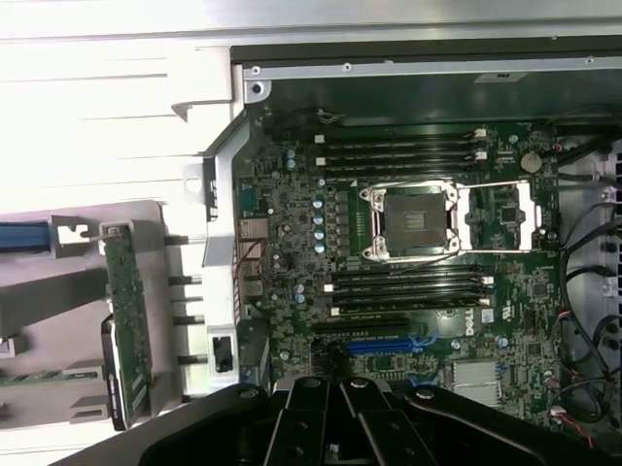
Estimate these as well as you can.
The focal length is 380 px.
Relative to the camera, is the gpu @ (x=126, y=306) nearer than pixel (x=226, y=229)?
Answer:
no
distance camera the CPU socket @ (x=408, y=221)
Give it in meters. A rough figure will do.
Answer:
The CPU socket @ (x=408, y=221) sits about 0.36 meters away.
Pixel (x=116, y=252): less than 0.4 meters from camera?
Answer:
yes
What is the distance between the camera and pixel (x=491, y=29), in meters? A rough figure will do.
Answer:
Maybe 0.37 meters.
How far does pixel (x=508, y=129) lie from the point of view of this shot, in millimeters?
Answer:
I'd say 362 millimeters.
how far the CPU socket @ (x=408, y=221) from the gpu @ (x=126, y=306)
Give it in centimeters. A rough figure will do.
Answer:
Looks like 26 centimeters.
